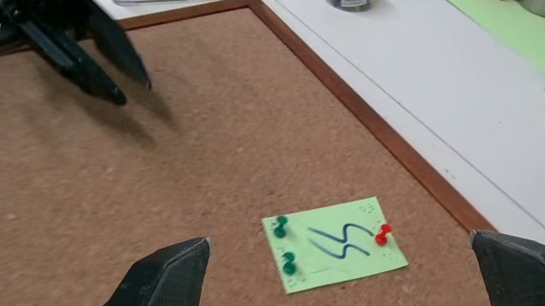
To line the green pushpin at (281,219) up horizontally with the red pushpin at (386,229) in the image, which way should it slide, right or left? Return JSON. -> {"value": "right"}
If the green pushpin at (281,219) and the red pushpin at (386,229) got mixed up and traded places, where would the green pushpin at (281,219) sit relative to the red pushpin at (386,229) afterward, right or left? Return JSON. -> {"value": "right"}
